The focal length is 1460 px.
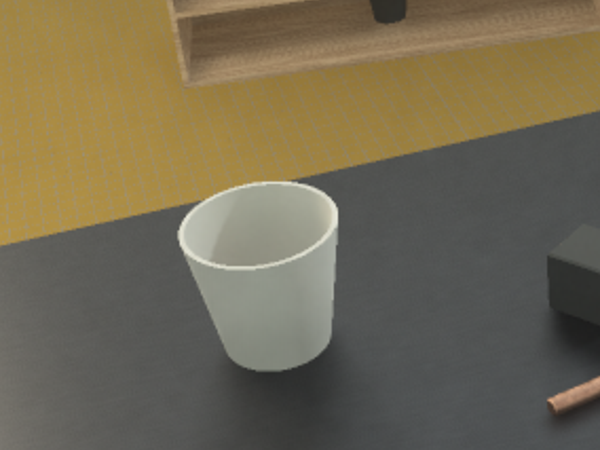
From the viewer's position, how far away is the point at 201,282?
816 millimetres

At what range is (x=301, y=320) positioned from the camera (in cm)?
82.2

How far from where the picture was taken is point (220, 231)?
0.863 meters

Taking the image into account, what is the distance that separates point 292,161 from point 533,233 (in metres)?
1.474

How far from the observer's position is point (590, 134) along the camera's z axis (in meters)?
1.020

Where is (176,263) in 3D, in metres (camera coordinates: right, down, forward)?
(-0.081, 0.025, 0.953)

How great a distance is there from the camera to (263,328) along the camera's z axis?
0.819 m

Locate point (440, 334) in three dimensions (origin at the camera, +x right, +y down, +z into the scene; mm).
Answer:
(82, 64, 851)

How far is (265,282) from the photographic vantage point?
2.607ft

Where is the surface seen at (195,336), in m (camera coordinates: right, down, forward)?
(-0.063, 0.068, 0.881)

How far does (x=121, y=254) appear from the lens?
3.183ft

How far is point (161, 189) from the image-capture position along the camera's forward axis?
93.30 inches

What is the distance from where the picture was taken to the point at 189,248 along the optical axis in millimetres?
831
